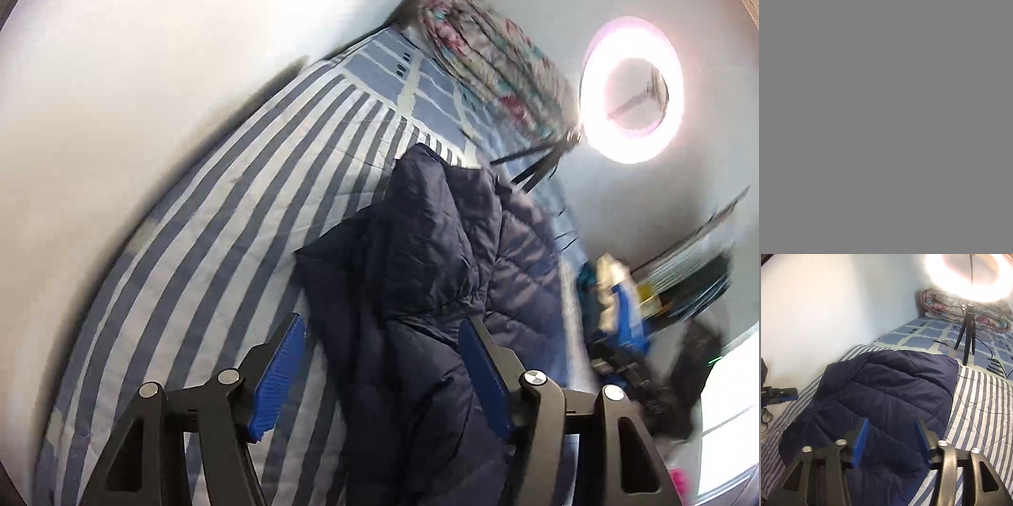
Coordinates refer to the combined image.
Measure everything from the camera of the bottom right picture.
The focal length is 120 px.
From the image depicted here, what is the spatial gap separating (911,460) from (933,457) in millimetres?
107

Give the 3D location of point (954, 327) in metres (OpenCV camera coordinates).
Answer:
(0.370, -0.299, 0.542)

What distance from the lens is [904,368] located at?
0.233 m

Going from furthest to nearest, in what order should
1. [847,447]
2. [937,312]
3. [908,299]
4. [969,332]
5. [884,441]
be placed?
[937,312] > [908,299] > [969,332] > [884,441] > [847,447]

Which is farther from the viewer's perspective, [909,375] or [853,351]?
[853,351]

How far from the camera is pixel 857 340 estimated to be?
0.478 m

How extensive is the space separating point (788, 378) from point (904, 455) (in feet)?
1.280

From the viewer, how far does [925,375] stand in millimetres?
221

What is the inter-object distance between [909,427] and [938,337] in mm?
439

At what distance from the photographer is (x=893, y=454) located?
0.152 m

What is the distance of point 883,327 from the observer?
1.877 feet

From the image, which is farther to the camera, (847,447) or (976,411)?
(976,411)

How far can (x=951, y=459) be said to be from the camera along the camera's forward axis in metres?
0.049

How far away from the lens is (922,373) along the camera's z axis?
8.81 inches

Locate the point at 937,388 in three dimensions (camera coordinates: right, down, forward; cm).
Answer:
(9.4, 1.6, 21.1)

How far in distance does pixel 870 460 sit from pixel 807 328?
0.391 meters

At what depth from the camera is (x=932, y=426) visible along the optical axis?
175mm
